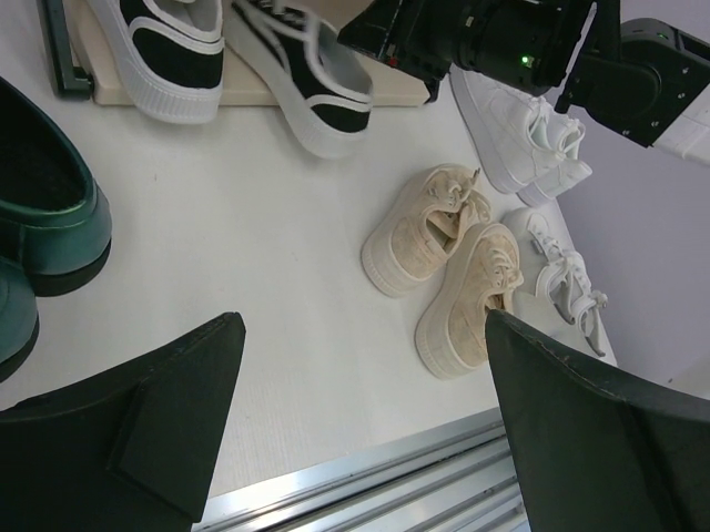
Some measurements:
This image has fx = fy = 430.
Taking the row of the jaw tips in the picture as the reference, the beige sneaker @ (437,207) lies above it.
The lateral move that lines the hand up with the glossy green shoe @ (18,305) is 19 centimeters to the left.
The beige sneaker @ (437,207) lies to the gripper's right.
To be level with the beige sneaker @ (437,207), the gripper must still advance 28 centimeters.
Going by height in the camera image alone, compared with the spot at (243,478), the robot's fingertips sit higher.
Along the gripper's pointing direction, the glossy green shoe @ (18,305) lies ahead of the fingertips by 5 centimeters.
